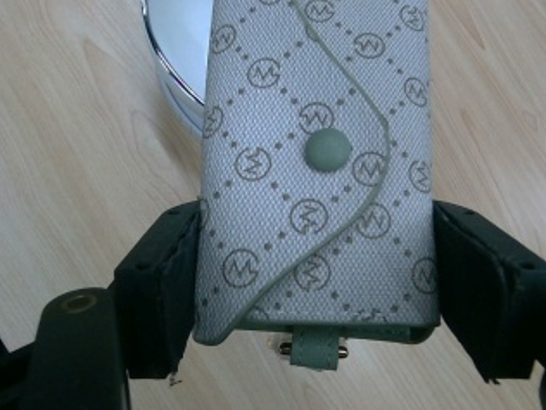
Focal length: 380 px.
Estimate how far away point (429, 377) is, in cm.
27.1
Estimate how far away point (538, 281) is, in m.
0.064
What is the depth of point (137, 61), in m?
0.252
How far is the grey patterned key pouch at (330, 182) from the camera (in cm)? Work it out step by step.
True size ≈ 5.2 cm
Edge pixels: (203, 182), (429, 182)
Size in pixels = 429 − 203 = 226 px
Distance = focal length × true size ÷ size in pixels = 380 × 5.2 ÷ 226 = 8.7 cm
